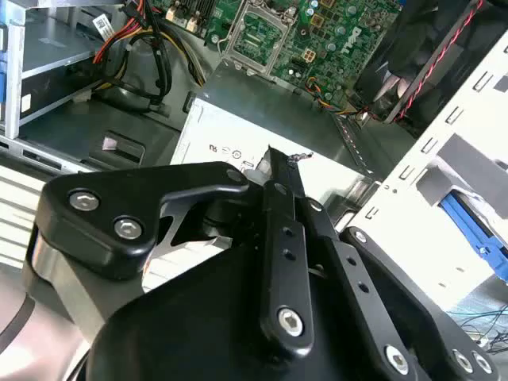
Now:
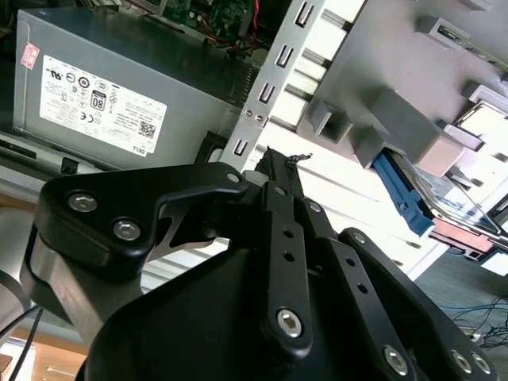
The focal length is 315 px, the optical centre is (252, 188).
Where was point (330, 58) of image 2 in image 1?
hidden
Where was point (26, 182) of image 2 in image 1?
hidden
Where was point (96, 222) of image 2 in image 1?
on the gripper
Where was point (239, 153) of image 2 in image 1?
[369, 217]
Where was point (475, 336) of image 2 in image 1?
[482, 341]
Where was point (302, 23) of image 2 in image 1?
[450, 122]
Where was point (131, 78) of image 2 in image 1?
hidden
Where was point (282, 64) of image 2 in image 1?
[426, 151]
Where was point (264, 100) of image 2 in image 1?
[403, 177]
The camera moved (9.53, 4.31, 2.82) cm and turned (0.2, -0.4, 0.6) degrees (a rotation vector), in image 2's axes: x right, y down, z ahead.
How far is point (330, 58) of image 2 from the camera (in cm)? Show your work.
In image 1: hidden, so can't triangulate
Depth ≈ 32.7 cm
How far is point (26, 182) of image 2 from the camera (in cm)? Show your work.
In image 1: hidden, so can't triangulate
Depth ≈ 22.0 cm
